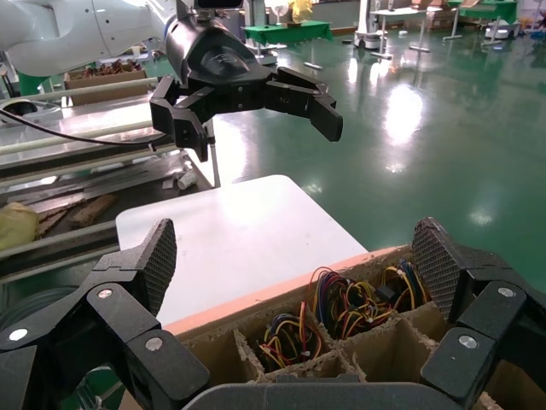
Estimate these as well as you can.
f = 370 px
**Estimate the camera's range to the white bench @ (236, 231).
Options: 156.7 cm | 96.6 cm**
96.6 cm

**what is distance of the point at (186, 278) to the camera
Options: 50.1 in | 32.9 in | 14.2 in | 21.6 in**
32.9 in

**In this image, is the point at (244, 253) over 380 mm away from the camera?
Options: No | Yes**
Yes

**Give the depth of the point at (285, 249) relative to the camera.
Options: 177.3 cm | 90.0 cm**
90.0 cm

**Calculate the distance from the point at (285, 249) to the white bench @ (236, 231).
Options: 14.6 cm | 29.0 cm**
14.6 cm

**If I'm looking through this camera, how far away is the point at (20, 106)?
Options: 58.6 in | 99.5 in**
58.6 in

